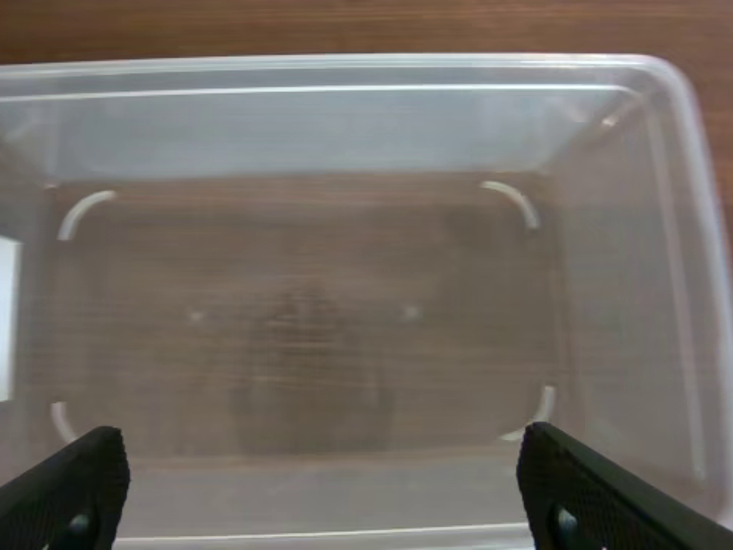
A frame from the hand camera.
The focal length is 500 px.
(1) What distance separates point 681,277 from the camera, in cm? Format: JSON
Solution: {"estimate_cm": 20.1}
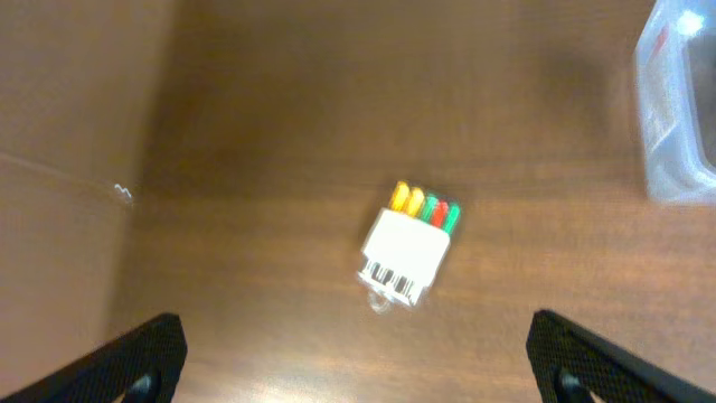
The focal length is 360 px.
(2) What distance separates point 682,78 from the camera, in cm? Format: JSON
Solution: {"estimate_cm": 24.2}
